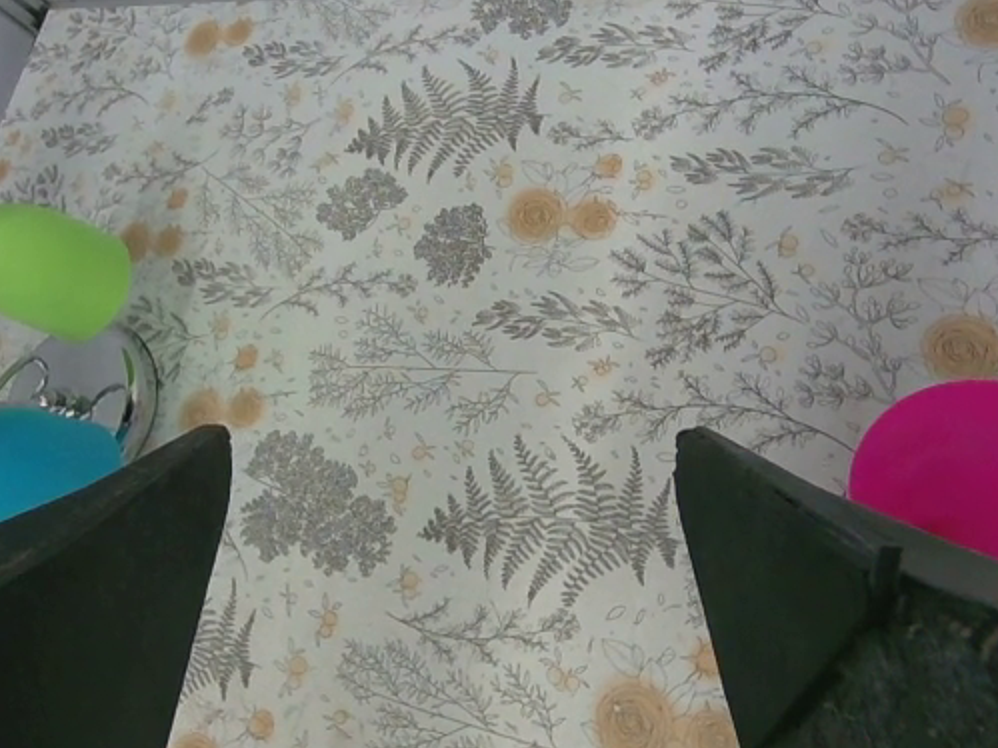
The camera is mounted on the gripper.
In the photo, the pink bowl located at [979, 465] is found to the right of the gripper.
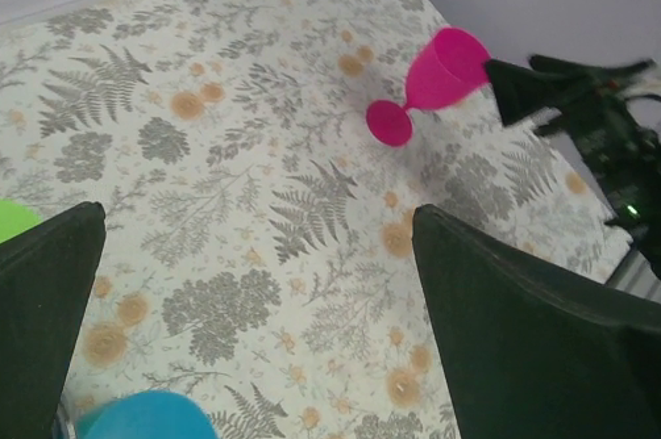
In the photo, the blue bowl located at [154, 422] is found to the left of the gripper.
